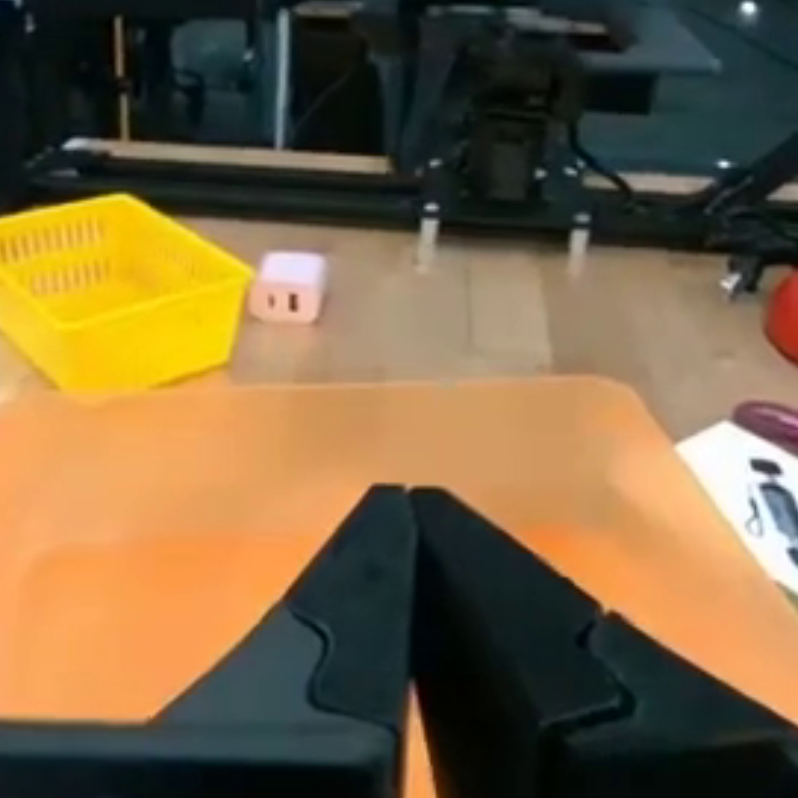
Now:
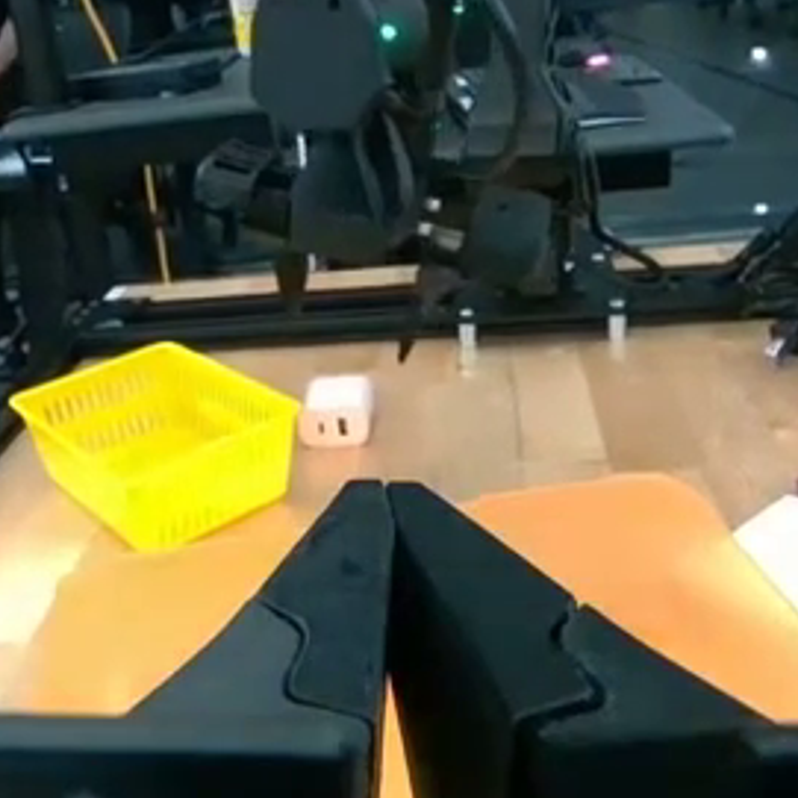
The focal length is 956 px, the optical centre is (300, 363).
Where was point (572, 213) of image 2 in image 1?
[553, 119]
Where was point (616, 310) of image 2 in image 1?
[581, 224]
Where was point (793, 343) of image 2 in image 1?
[749, 279]
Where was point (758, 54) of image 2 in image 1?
[747, 7]
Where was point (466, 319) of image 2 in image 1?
[430, 214]
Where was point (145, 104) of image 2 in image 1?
out of view
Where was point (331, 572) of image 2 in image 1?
on the gripper
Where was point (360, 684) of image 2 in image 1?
on the gripper
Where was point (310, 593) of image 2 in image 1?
on the gripper
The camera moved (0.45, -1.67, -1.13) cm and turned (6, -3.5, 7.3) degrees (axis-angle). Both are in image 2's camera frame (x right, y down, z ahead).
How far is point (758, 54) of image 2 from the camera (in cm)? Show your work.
In image 1: (747, 7)
Lens distortion: small
With the camera's turn undone = (747, 7) rotated by (-6, 3.5, -7.3) degrees = (760, 52)
Shift in x = 760 - 758 = 2 px, too small to triangulate
Depth ≈ 347.4 cm
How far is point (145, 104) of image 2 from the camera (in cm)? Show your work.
In image 1: out of view, so can't triangulate
Depth ≈ 109.5 cm
